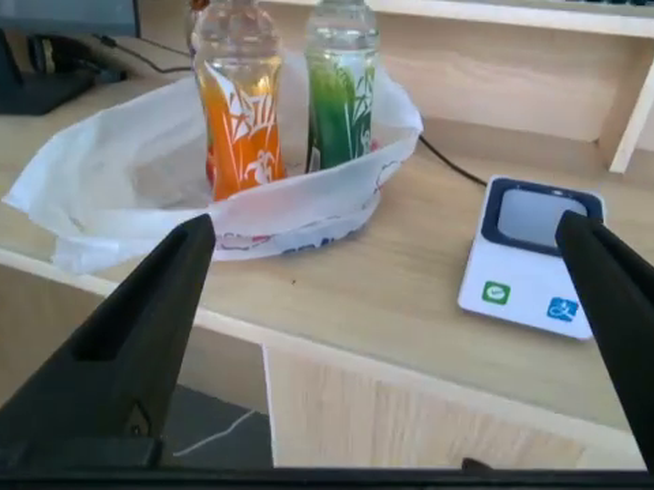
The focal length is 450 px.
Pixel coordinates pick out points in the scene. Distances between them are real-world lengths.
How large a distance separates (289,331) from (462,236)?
0.200m

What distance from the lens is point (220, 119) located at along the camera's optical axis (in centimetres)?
35.9

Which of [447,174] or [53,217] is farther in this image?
[447,174]

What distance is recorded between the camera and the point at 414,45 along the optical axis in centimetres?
65.1

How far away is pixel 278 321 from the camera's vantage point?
0.341m

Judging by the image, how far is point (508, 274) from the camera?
307 mm

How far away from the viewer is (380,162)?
0.410 m

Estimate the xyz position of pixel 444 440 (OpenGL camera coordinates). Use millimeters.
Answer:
(88, -144, -322)

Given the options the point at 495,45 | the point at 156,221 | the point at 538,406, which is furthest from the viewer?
the point at 495,45

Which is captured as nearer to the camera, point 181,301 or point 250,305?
point 181,301

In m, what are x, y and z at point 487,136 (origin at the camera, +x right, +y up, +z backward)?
(0.234, 0.157, -0.631)

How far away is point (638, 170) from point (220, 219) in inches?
20.61

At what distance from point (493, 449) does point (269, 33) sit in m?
0.344

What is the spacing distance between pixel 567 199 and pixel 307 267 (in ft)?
0.728

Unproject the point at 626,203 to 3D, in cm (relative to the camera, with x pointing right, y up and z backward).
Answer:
(33.8, 4.7, -47.7)

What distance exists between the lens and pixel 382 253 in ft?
1.327

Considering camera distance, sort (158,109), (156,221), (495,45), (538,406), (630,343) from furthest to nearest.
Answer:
(495,45)
(158,109)
(156,221)
(538,406)
(630,343)

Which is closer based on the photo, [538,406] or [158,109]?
[538,406]

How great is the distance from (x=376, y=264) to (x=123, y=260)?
0.655 feet

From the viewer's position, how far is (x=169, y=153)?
0.527 metres

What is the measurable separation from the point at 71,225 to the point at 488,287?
321 millimetres

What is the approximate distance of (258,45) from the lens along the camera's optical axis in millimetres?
329

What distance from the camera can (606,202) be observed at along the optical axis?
48.1 cm
